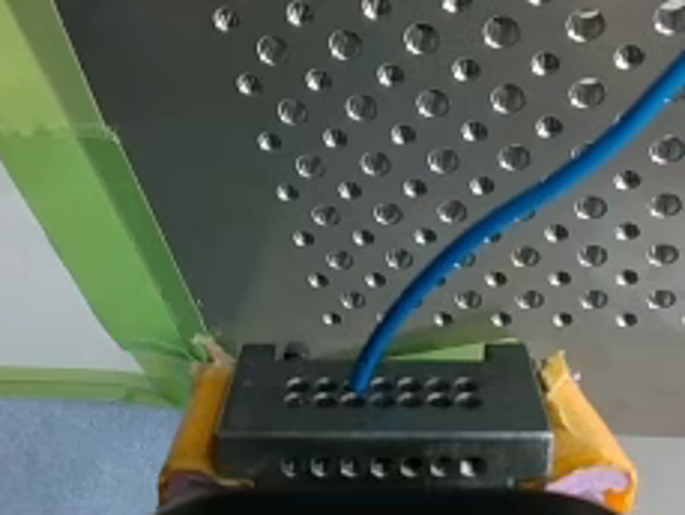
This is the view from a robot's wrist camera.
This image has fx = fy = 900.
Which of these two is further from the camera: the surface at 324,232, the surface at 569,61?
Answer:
The surface at 324,232
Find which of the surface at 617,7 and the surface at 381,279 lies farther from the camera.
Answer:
The surface at 381,279
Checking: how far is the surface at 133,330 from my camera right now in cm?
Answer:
35.2 centimeters
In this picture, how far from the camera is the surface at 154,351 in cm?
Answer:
36.1 centimeters
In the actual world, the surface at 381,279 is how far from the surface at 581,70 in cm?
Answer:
10.6 centimeters
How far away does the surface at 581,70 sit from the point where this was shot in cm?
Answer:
22.9 centimeters
